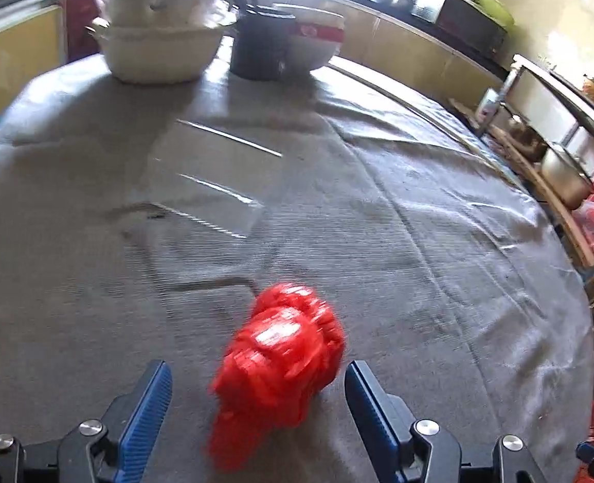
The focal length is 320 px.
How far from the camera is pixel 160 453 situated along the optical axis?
0.362 ft

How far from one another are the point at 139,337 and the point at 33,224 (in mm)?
120

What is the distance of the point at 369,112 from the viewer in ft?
1.406

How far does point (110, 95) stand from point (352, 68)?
1.561ft

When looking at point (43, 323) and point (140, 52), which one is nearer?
point (43, 323)

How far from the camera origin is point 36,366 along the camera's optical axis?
0.111 m

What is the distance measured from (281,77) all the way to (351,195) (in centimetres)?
26.3

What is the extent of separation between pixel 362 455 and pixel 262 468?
0.055 meters

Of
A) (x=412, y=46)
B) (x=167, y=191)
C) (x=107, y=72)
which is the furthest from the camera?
(x=412, y=46)

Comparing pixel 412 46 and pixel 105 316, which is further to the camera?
pixel 412 46

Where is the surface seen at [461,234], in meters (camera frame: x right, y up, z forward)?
(0.174, 0.012, 0.301)

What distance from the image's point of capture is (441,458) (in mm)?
59

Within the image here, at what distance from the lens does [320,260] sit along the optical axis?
0.215m

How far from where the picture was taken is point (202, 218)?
0.208m

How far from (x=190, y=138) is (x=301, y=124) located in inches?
5.11

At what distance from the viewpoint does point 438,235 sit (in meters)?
0.283

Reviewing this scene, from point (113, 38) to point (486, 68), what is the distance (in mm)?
1783

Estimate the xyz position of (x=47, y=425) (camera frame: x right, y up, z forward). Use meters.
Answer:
(-0.118, -0.085, 0.096)

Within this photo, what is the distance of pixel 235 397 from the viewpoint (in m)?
0.106

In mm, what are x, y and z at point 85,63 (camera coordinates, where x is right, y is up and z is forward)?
(-305, 290, 346)

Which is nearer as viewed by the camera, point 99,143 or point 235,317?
point 235,317

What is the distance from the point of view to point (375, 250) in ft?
0.786

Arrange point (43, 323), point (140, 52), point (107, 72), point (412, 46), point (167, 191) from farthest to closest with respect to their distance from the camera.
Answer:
point (412, 46)
point (107, 72)
point (140, 52)
point (167, 191)
point (43, 323)
